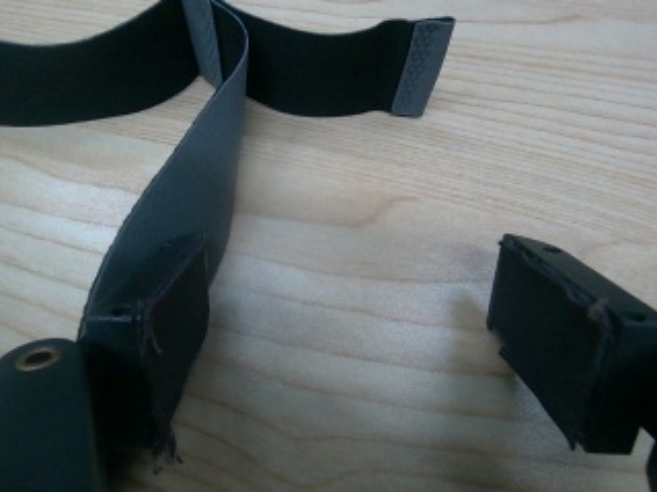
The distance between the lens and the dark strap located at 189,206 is 0.086m.
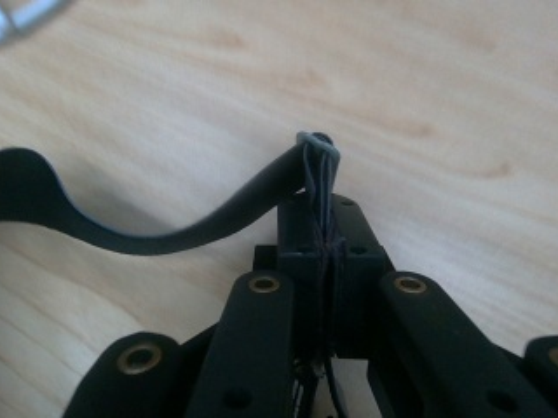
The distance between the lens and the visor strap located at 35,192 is 0.116m.
